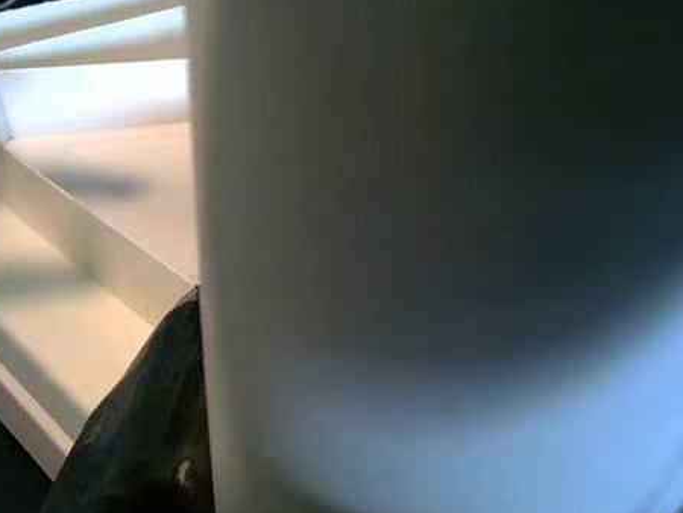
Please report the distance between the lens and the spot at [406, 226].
5.0 centimetres
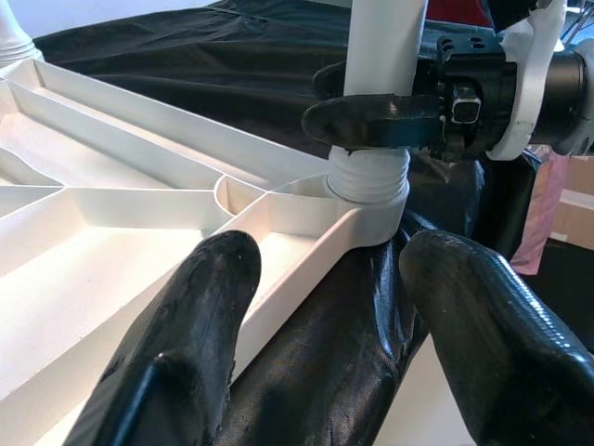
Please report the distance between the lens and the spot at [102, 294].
20.9 centimetres
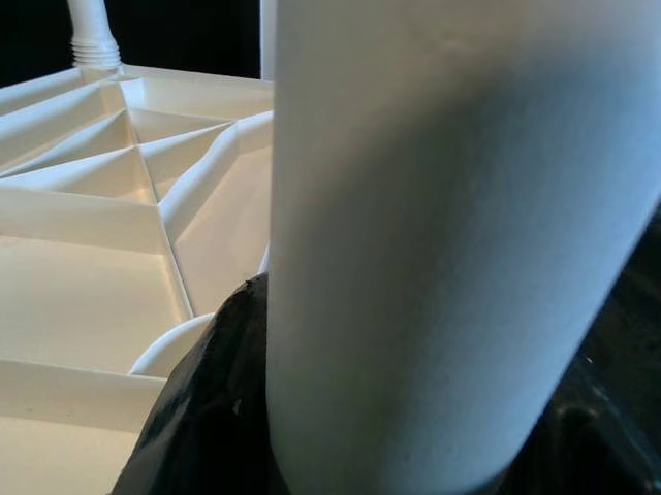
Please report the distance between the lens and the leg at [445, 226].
4.7 centimetres
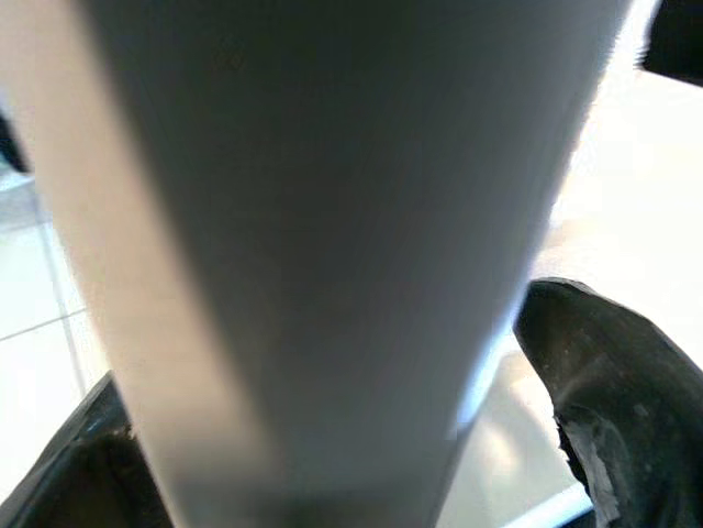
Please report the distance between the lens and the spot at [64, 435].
6.4 centimetres
